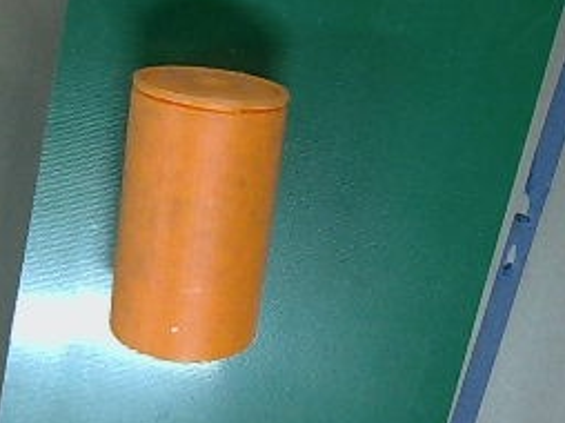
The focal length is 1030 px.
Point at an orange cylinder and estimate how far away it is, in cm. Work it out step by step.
Pixel: (203, 128)
Edges: (175, 360), (213, 69)
Size in pixels = √((213 - 175)² + (360 - 69)²) = 293 px
Real size ≈ 8.8 cm
Distance = focal length × real size / size in pixels = 1030 × 8.8 / 293 = 30.9 cm
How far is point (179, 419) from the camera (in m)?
0.35
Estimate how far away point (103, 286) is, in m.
0.34
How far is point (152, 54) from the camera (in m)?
0.32
